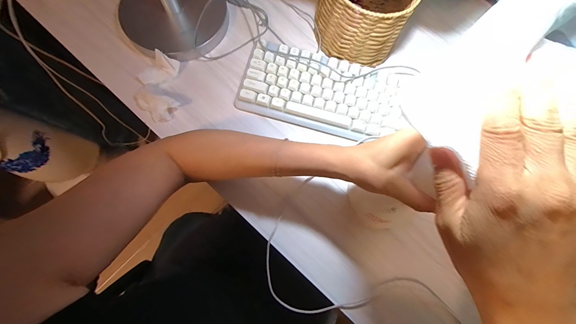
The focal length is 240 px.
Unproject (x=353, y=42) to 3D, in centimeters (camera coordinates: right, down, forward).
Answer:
(10.2, -18.8, 38.4)

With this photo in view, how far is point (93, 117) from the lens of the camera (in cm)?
78.8

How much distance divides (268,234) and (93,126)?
80.1cm

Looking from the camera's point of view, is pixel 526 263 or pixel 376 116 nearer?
pixel 526 263

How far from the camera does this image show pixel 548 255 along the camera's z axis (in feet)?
0.43

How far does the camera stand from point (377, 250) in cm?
36.7

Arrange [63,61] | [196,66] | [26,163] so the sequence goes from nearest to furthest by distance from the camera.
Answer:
1. [196,66]
2. [63,61]
3. [26,163]

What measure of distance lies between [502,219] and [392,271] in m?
0.26

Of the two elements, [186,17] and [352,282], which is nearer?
[352,282]

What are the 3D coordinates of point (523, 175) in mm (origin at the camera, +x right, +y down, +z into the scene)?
(129, 7, 134)

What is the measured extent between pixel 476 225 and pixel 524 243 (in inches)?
0.84

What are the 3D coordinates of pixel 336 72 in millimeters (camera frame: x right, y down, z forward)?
(80, -147, 402)

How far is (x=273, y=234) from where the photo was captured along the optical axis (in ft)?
1.16

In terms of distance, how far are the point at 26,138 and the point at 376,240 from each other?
38.30 inches

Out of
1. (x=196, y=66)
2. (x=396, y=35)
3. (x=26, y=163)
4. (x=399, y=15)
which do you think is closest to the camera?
(x=399, y=15)

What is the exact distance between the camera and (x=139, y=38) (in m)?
0.55

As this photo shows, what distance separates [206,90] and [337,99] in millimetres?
219

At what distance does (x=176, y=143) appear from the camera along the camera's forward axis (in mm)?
298

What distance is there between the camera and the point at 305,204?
0.37 m

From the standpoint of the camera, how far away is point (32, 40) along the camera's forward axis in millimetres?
524

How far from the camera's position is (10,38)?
1.644 ft

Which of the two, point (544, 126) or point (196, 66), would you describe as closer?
point (544, 126)

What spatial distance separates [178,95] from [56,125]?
62.1cm
